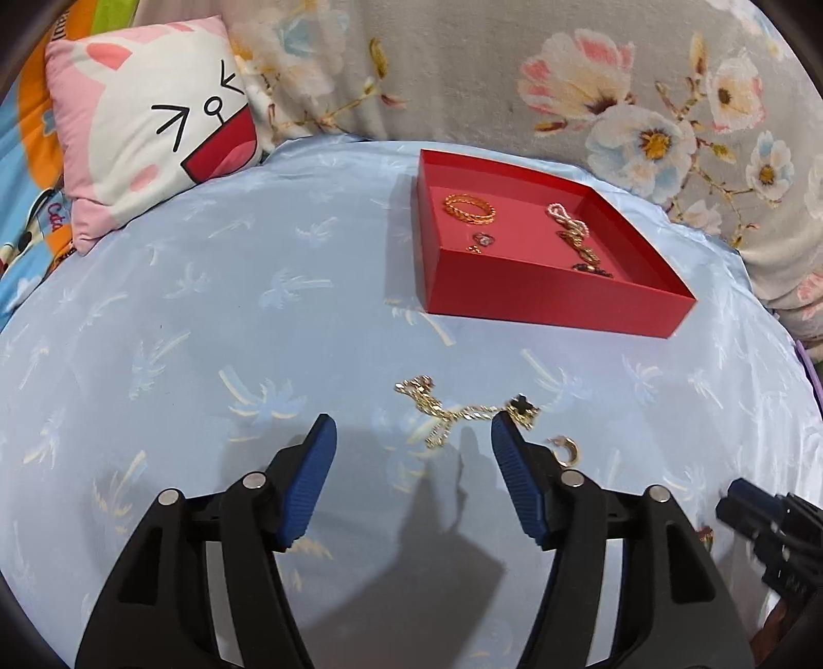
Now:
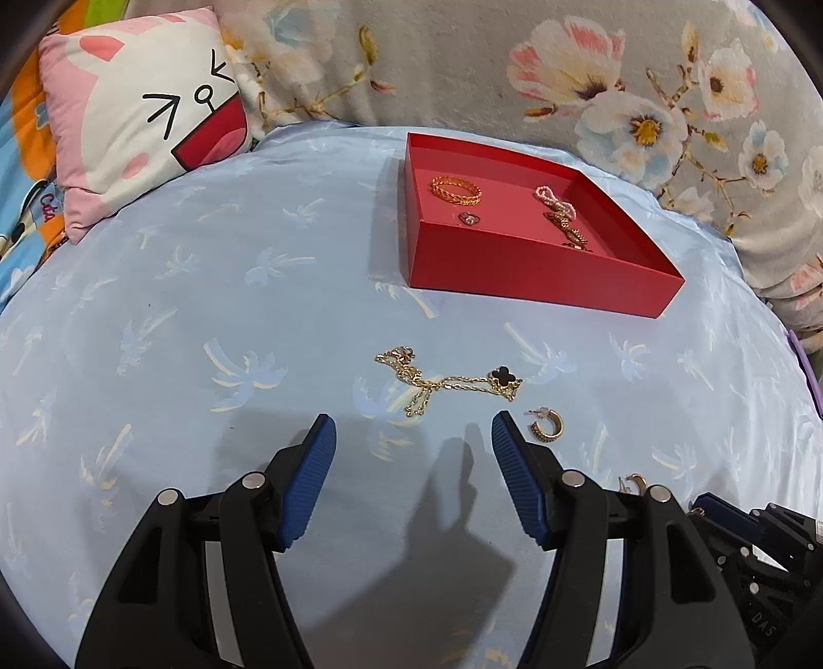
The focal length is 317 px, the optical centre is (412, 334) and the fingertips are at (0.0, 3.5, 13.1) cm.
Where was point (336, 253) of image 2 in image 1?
[351, 276]
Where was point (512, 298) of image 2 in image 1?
[527, 322]
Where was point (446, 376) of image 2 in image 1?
[465, 406]
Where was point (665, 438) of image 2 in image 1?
[676, 460]
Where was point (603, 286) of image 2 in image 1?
[615, 309]
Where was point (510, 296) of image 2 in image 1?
[525, 320]
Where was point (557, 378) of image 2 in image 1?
[573, 405]
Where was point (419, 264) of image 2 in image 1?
[437, 290]
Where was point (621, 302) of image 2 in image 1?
[633, 324]
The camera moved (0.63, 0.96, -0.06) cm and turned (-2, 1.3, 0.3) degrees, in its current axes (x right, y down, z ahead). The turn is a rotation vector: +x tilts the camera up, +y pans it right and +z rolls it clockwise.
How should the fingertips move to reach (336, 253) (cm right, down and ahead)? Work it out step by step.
Same point in image 1: (351, 276)
Lens distortion: too large to triangulate
Estimated depth ~ 22.0 cm
Right of the camera ~ -5.5 cm
Down from the camera ~ -5.8 cm
Offset = (right, down, depth) - fingertips = (-5.5, -5.8, 22.0) - (0.0, 3.5, 13.1) = (-5.5, -9.3, 8.9) cm
Would the fingertips close on that exact spot? no
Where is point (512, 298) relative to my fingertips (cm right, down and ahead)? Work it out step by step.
Same point in image 1: (527, 322)
Lens distortion: too large to triangulate
Estimated depth ~ 21.4 cm
Right of the camera ~ 7.1 cm
Down from the camera ~ -2.5 cm
Offset = (right, down, depth) - fingertips = (7.1, -2.5, 21.4) - (0.0, 3.5, 13.1) = (7.1, -6.0, 8.3) cm
Would the fingertips close on that exact spot? no
